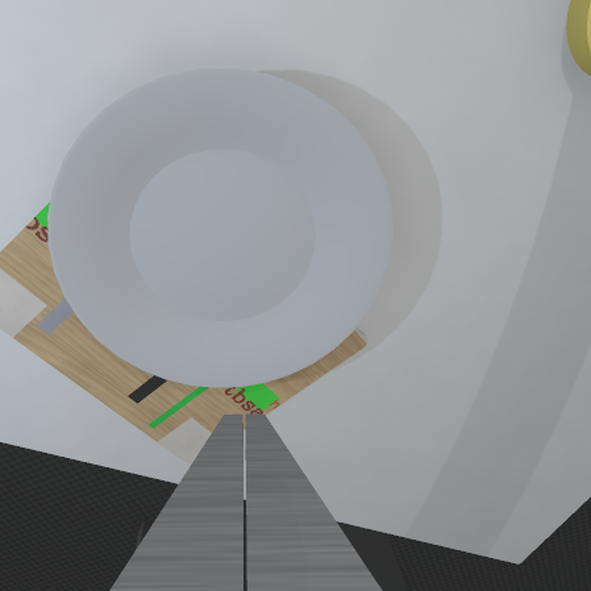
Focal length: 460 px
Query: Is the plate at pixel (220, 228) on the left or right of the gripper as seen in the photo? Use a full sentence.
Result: With respect to the fingers, the plate is located on the left.
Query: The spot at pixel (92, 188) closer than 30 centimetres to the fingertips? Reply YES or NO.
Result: YES.
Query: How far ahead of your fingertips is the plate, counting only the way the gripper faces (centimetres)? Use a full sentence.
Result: The along-axis distance from the fingertips to the plate works out to 18.4 centimetres.
